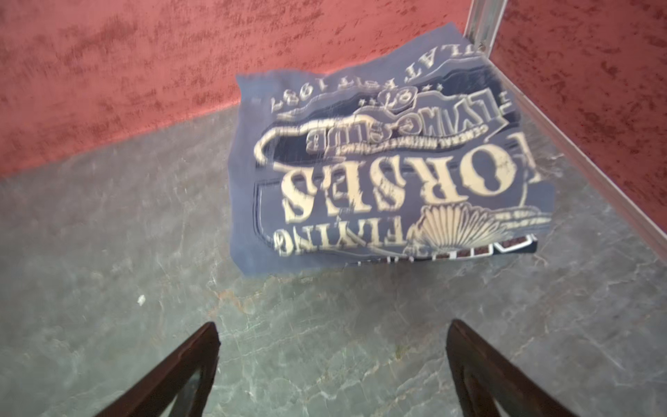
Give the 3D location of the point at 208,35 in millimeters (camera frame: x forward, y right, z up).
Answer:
(333, -173, 227)

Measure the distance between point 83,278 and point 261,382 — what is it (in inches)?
10.51

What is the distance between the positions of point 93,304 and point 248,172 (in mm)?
244

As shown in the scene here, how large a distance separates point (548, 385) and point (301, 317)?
0.178m

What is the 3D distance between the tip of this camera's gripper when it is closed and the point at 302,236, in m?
0.084

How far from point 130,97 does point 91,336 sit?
13.07 inches

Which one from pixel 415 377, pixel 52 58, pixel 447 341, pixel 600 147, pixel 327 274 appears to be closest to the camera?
pixel 447 341

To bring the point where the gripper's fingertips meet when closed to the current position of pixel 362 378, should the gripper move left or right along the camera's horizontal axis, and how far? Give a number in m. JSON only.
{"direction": "right", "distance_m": 0.024}

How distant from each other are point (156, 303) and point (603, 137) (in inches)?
19.83

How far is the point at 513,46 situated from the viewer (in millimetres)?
335

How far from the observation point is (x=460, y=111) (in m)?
0.193

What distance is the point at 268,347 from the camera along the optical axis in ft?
0.655

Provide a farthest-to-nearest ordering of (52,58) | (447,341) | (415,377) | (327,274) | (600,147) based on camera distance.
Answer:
(52,58)
(600,147)
(327,274)
(415,377)
(447,341)

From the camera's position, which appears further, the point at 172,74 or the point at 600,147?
the point at 172,74

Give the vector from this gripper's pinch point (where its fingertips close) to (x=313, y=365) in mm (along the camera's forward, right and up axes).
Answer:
(91, -14, -68)

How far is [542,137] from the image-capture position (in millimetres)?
240

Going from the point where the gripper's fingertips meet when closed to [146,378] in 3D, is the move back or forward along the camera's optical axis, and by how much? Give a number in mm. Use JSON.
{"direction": "back", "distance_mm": 30}

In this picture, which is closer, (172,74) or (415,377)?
(415,377)

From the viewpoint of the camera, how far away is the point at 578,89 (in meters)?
0.264

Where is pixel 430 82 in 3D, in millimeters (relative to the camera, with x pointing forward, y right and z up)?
(216, 94, 106)

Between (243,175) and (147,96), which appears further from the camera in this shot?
(147,96)

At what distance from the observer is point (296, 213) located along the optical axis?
17.3 centimetres

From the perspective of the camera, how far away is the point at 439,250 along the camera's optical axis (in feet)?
0.553

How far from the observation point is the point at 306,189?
0.178 m

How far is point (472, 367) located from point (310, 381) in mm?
144

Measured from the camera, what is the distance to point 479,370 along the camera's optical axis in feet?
0.241

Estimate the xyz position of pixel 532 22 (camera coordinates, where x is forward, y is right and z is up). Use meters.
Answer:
(0.297, 0.260, 0.218)
